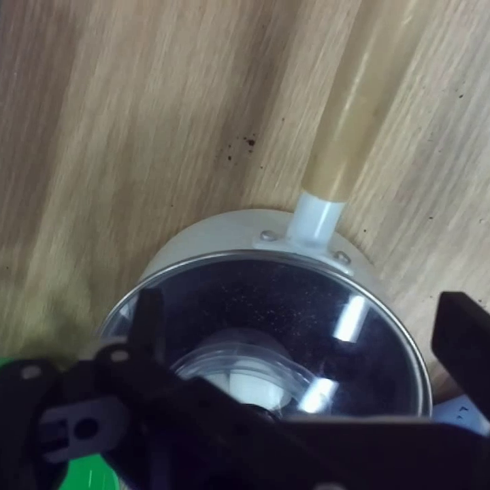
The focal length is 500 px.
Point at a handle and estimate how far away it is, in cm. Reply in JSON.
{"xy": [344, 148], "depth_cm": 20.1}
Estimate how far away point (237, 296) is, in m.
0.23
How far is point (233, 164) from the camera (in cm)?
28.6
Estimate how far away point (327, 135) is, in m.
0.20
